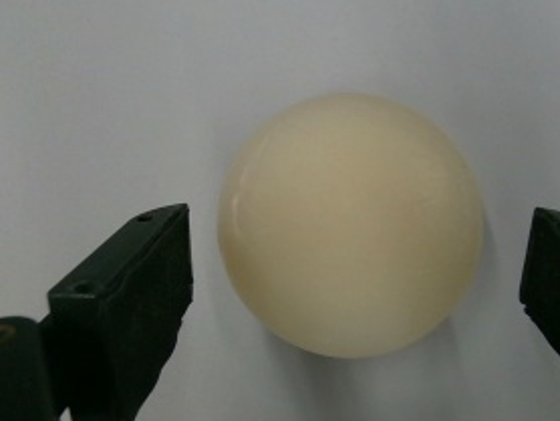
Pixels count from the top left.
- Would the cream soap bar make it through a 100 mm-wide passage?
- Yes
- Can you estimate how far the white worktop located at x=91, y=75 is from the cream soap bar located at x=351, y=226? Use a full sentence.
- The distance of the cream soap bar from the white worktop is about 101 mm.
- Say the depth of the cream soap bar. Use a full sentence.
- The distance between the lens and the cream soap bar is 100 mm.
